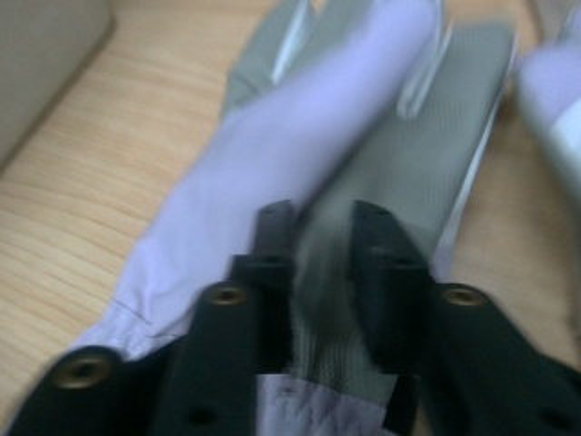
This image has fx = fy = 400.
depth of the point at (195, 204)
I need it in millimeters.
approximately 121 mm

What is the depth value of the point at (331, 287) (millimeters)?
approximately 101 mm

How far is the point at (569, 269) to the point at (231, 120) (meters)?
approximately 0.123 m

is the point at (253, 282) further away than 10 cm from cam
no

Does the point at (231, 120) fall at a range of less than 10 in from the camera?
yes

